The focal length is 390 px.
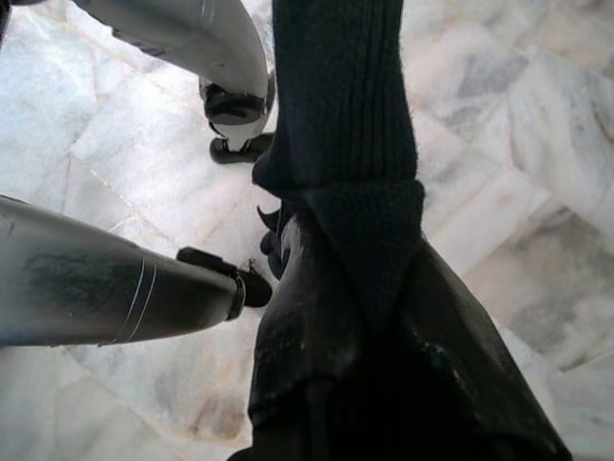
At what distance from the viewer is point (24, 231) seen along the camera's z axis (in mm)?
236

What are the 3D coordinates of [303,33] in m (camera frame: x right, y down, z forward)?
(-0.001, -0.031, 0.062)

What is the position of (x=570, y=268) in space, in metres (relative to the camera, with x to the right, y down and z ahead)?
(0.564, 0.093, 0.829)

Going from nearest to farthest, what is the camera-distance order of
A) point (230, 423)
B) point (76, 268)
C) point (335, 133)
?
point (335, 133) → point (76, 268) → point (230, 423)

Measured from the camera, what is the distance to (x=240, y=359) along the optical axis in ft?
2.550

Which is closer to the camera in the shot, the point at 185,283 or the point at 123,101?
the point at 185,283

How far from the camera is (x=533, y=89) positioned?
2.890ft

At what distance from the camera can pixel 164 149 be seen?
2.701 feet

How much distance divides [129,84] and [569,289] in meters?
1.047

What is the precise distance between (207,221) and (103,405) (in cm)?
41.7

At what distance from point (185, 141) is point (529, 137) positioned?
757 mm

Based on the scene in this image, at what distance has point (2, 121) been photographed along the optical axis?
0.826m

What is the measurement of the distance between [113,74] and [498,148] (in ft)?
2.834

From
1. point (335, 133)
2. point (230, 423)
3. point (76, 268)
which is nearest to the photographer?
point (335, 133)

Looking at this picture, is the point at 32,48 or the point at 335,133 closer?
the point at 335,133

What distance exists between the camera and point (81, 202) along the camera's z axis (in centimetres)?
80.5

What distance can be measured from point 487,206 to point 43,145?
96.2cm

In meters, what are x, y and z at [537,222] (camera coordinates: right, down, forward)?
(0.499, -0.006, 0.838)

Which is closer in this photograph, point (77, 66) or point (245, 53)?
point (245, 53)

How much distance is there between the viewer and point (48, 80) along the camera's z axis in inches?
33.17

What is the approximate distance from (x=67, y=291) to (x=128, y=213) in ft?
1.953

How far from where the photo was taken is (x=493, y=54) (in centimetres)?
88.9

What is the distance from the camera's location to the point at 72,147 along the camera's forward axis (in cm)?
82.2
